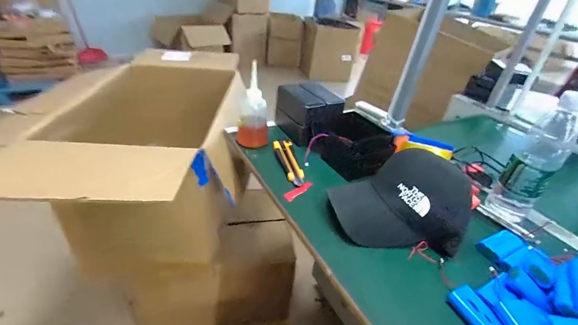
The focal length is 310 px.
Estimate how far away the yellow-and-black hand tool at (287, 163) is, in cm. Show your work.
Edge pixels: (280, 140), (298, 186)
Physical span across the view ~ 9.9 cm
Apparent span = sqrt((298 - 280)**2 + (186 - 140)**2) = 49 px
Depth = focal length * physical span / apparent span = 310 * 9.9 / 49 = 62.6 cm
